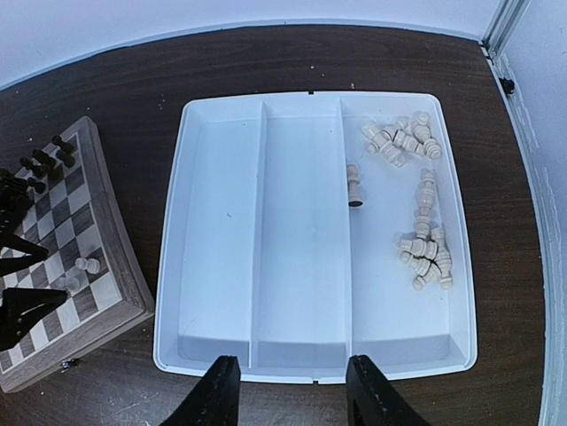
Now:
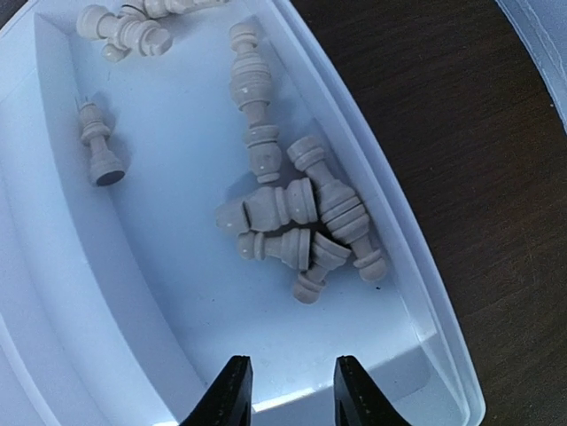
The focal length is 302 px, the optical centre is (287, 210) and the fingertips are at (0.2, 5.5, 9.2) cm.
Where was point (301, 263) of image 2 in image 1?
[422, 272]
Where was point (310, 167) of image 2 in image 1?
[437, 239]
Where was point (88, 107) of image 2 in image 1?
[354, 166]
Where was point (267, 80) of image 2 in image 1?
[433, 200]
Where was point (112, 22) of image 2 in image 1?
[381, 137]
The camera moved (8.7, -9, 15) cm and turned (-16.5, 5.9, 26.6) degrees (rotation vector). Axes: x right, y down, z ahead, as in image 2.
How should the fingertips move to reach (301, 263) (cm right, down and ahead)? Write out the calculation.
Match in image 1: (422, 272)
Lens distortion: large, but it mostly cancels out here
With the camera's turn undone = (422, 272) rotated by (16.5, -5.9, -26.6) degrees = (382, 128)
Parallax in y = 128 - 263 = -135 px
Pixels from centre = 128 - 210 = -82 px
Depth = (focal length * move down - pixels from centre * move ahead) / parallax = (302 * (-9) - (-82) * 15) / (-135) = (-2718 - (-1230)) / (-135) = -1488 / (-135) = 11.0 cm
Right of the camera = (x - centre x) * depth / focal length = (301 - 287) * 11.0 / 302 = 0.5 cm
Down from the camera = (y - centre y) * depth / focal length = (263 - 210) * 11.0 / 302 = 1.9 cm
From the fingertips = (right, down, depth) - fingertips = (0.5, 1.9, 11.0) - (0.2, 5.5, 9.2) = (0.3, -3.6, 1.8) cm
Between the fingers? no
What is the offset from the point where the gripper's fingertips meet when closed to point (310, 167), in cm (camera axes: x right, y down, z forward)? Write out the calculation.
Match in image 1: (437, 239)
Lens distortion: too large to triangulate
Depth ≈ 10.9 cm
Right of the camera = (x - centre x) * depth / focal length = (310 - 287) * 10.9 / 302 = 0.8 cm
Down from the camera = (y - centre y) * depth / focal length = (167 - 210) * 10.9 / 302 = -1.6 cm
From the fingertips = (right, down, depth) - fingertips = (0.8, -1.6, 10.9) - (0.2, 5.5, 9.2) = (0.6, -7.1, 1.7) cm
Between the fingers? no
